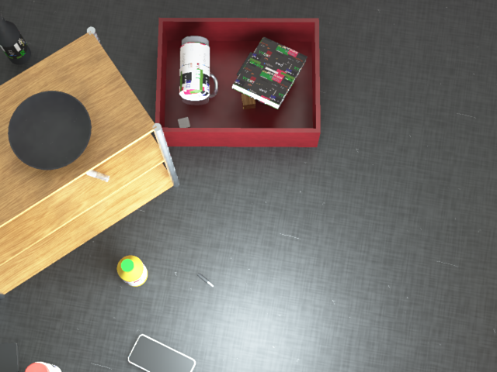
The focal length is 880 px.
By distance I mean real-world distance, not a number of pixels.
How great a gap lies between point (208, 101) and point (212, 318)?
545 mm

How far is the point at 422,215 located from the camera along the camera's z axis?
7.221ft

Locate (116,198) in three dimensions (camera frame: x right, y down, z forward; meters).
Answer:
(-0.331, 0.032, 2.208)

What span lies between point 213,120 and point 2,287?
66.8 cm

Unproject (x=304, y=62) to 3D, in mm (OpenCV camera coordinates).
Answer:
(141, -311, 2218)

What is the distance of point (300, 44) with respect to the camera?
2.315 meters

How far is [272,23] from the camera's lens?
2214 mm

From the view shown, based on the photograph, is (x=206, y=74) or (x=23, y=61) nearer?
(x=206, y=74)

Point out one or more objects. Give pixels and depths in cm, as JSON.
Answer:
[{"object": "bowl", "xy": [50, 130], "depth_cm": 178.1}, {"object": "bottle", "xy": [132, 270], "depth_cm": 204.5}]

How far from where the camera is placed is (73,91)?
1806 mm

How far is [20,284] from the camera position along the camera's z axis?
2.163 m

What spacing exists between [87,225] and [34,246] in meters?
0.139

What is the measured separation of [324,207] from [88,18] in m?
0.803

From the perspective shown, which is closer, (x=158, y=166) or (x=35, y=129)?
(x=35, y=129)

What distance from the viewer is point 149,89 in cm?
228.9

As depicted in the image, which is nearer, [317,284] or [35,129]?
[35,129]

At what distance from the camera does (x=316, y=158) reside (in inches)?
88.18

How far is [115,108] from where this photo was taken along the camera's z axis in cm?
179.7
